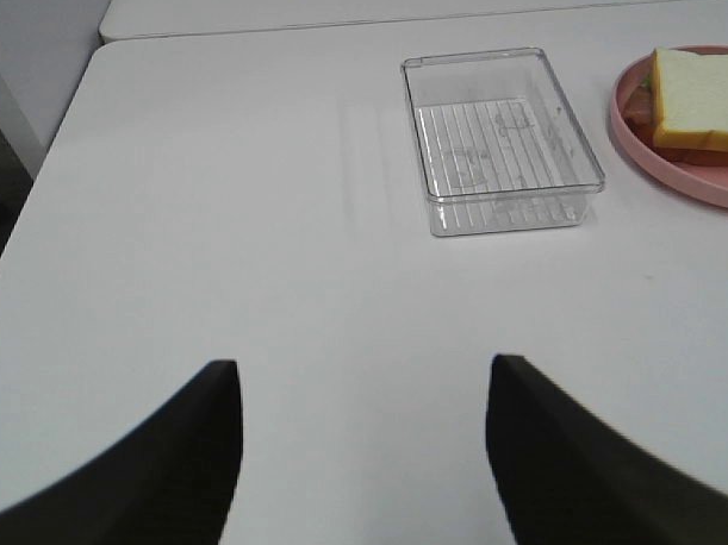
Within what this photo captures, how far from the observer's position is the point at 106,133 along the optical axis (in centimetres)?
56.9

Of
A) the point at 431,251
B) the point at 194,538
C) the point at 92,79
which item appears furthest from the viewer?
the point at 92,79

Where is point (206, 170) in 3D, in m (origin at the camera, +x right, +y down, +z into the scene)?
(-0.143, -0.093, 0.532)

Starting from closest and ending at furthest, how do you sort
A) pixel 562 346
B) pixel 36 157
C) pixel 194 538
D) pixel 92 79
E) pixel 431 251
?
pixel 194 538 < pixel 562 346 < pixel 431 251 < pixel 36 157 < pixel 92 79

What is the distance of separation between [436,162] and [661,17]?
1.176ft

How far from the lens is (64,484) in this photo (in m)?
0.076

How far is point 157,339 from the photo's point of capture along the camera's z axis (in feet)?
1.385

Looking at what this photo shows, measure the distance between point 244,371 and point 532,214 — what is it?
0.249 m

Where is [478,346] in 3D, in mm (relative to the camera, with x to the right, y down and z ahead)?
(79, 51, 409)

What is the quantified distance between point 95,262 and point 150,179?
0.098 meters

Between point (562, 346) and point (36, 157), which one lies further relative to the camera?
point (36, 157)

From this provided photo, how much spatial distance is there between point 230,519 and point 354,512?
71 mm

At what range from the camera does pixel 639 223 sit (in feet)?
1.551

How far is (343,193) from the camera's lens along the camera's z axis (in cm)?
50.7

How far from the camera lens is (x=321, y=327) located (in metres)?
0.422

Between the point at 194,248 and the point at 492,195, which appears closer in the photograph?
the point at 492,195

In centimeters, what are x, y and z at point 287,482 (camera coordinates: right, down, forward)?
(-4.5, 12.4, 35.7)

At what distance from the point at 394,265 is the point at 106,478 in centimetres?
38.4

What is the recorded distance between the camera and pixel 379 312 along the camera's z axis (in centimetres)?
42.9

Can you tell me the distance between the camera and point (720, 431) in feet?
1.199

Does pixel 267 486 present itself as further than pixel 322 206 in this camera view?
No

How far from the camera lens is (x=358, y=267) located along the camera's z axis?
45.6 centimetres

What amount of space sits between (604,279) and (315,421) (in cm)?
23.6
